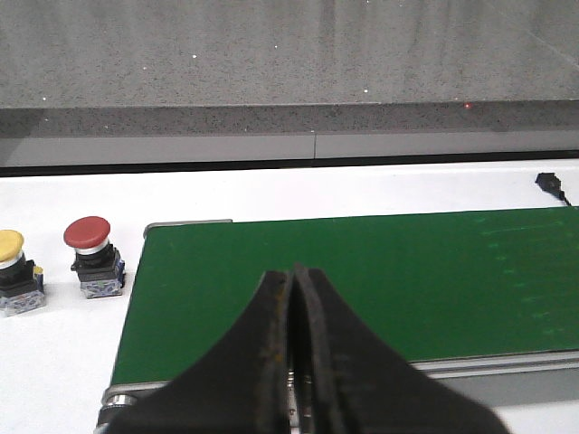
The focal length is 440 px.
Camera-to-pixel (564, 360) range?
[A] 0.662 metres
[B] 0.306 metres
=> [B]
What's the camera's distance to pixel (377, 345)?
[A] 0.039 metres
[B] 0.078 metres
=> [B]
What's the spatial distance between pixel (221, 366) and pixel (3, 193)?
[A] 0.586 metres
[B] 2.714 metres
[C] 1.261 metres
=> [A]
